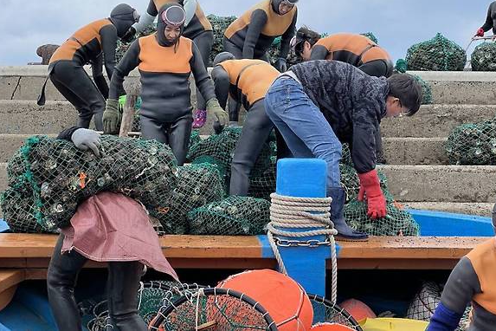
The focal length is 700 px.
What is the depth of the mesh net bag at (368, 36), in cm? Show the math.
Endpoints: (361, 33), (377, 43)
Real span: about 28.6 cm
Apparent span = sqrt((377 - 361)^2 + (43 - 33)^2) = 19 px
Distance from the camera = focal length * real span / apparent span = 700 * 28.6 / 19 = 1053.7 cm
